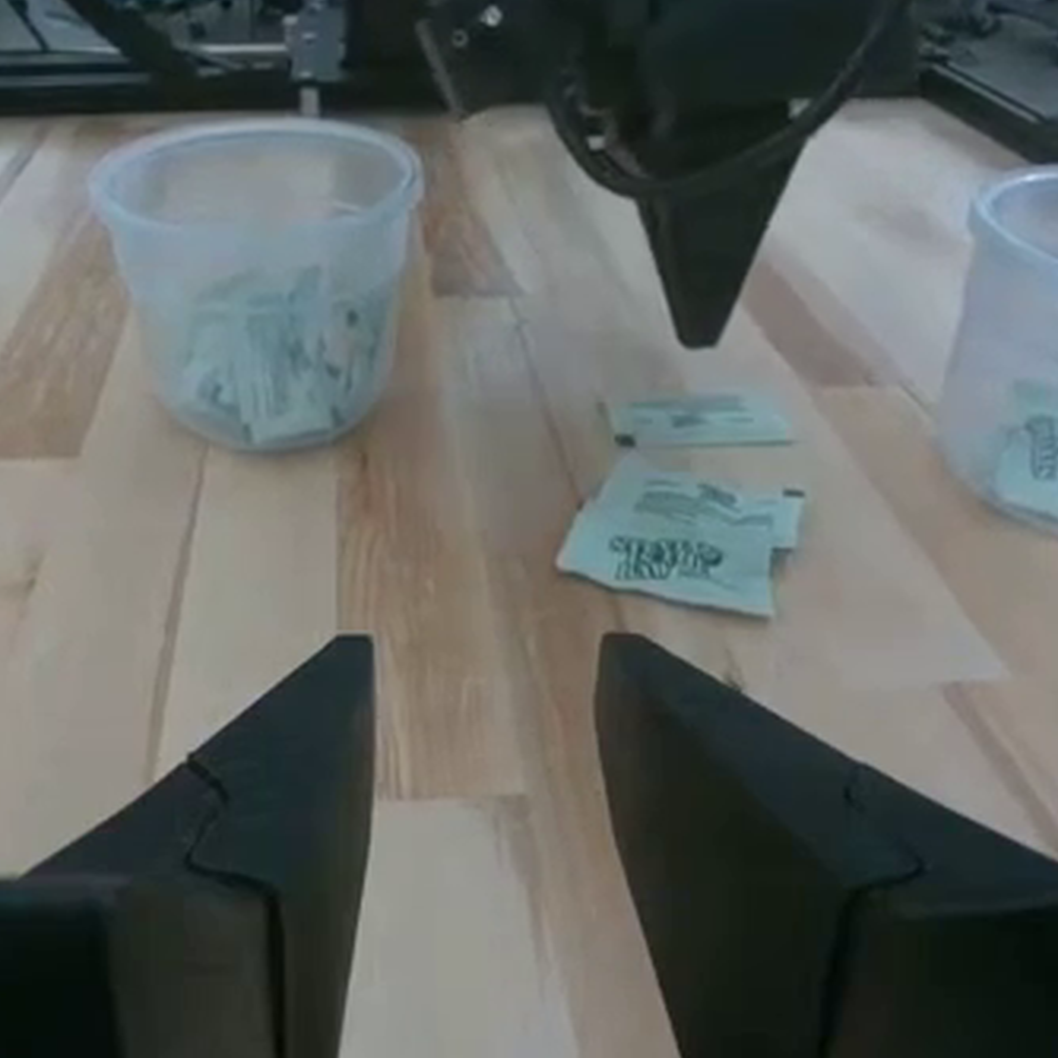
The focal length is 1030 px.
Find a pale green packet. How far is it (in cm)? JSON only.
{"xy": [726, 416], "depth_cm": 37.2}
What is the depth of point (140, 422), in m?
0.370
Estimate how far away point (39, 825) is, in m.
0.233
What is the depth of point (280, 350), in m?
0.321
